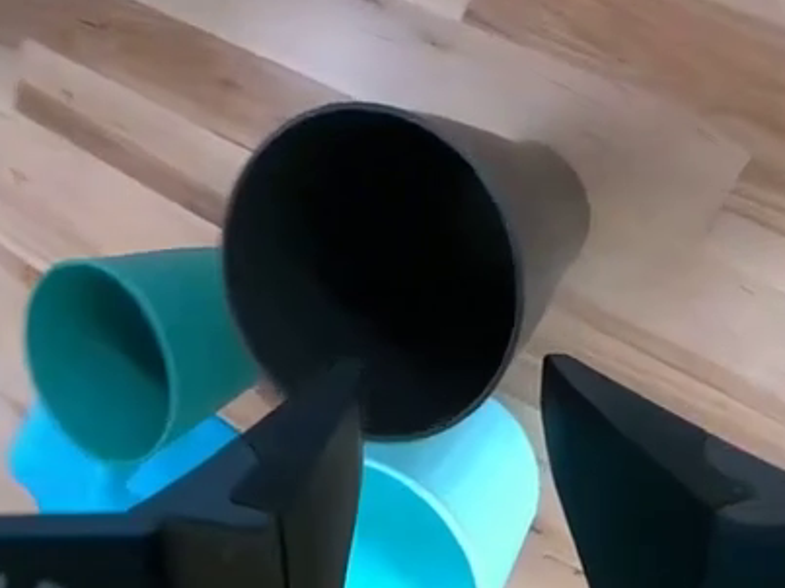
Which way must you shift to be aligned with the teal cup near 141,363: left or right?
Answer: left
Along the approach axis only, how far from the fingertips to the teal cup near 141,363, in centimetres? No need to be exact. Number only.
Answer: 16
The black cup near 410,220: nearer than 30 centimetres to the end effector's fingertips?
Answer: Yes.
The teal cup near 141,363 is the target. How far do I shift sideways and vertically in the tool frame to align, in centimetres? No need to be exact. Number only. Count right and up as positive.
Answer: [-13, -8]
